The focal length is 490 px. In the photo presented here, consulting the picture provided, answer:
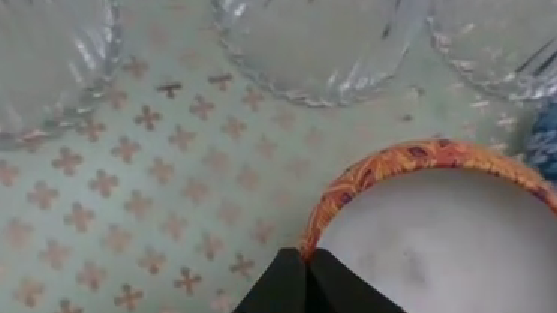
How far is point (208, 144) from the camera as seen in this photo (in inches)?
5.77

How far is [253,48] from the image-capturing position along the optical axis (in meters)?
0.159

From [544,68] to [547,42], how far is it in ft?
0.037

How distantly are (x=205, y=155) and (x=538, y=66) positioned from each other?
0.134m

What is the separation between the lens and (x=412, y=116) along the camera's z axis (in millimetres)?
169

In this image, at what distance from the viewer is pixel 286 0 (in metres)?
0.167

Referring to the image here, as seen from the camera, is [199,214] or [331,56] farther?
[331,56]

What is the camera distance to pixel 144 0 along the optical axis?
152mm

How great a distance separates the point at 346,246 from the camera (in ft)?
0.381

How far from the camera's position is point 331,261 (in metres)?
0.097

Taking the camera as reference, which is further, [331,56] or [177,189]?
[331,56]

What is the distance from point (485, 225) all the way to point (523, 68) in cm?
9.5

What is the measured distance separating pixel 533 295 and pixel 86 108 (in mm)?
128

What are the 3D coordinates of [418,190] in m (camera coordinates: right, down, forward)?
(0.033, 0.008, 0.117)

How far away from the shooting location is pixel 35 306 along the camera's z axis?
0.121 meters

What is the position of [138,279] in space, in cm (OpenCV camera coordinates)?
(-3.9, 3.4, 13.0)

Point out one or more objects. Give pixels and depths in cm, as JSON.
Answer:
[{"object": "orange-patterned tealight tin", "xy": [460, 253], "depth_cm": 12.1}]

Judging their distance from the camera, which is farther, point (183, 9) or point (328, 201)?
point (183, 9)
